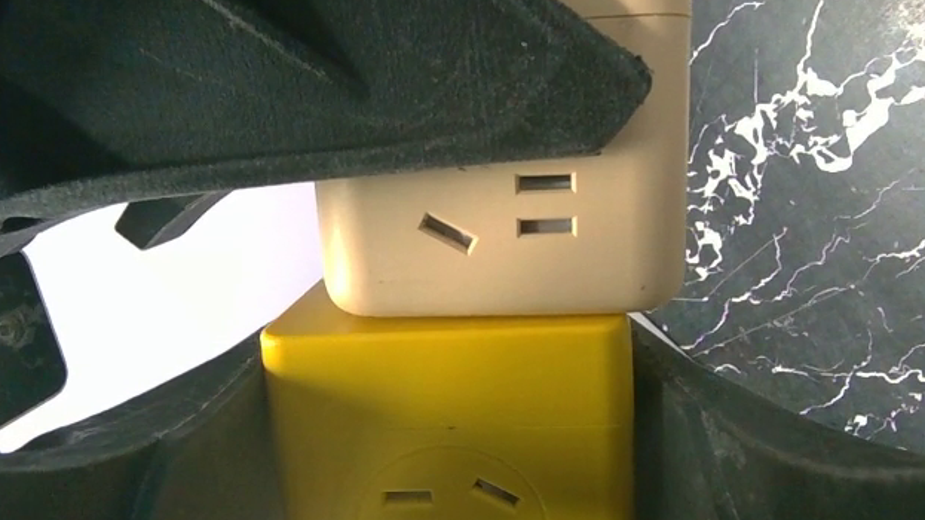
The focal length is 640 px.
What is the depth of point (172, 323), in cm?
70.6
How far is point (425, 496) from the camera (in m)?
0.10
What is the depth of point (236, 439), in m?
0.09
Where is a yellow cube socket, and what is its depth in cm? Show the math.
Position in the image: (453, 418)
Endpoints: (276, 438), (631, 438)
Apparent span = 631 - 276 = 355 px
Real span ≈ 5.6 cm
Distance = focal length · real span / apparent span = 640 · 5.6 / 355 = 10.1 cm
